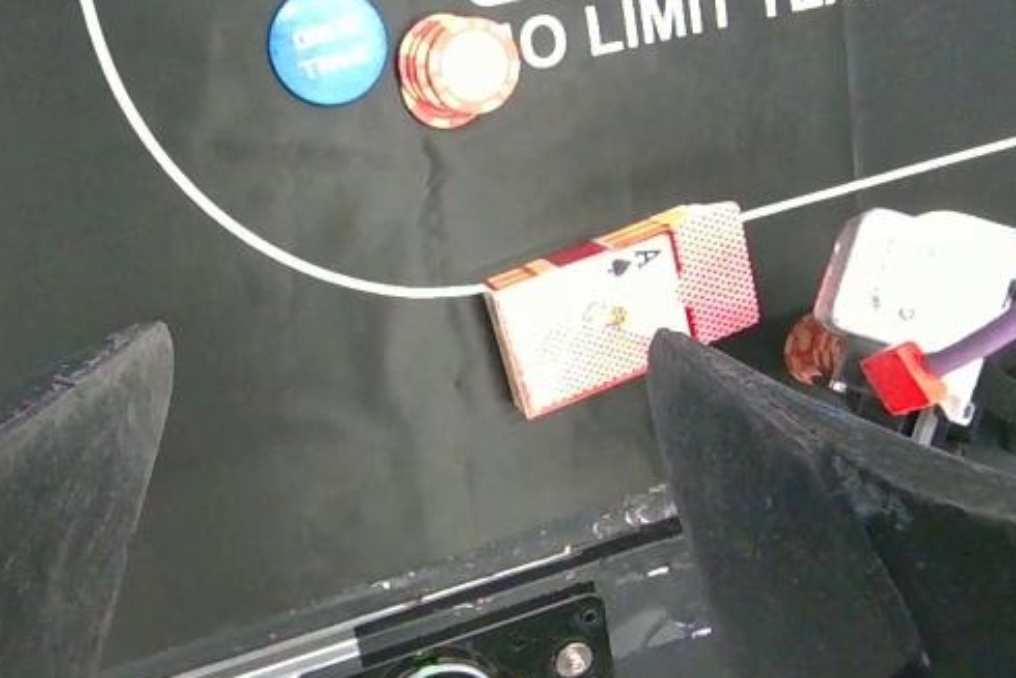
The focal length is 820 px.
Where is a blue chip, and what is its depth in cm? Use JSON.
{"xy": [326, 44], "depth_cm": 33.5}
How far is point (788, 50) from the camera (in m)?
0.393
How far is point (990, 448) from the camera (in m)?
0.286
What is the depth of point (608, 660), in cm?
43.9
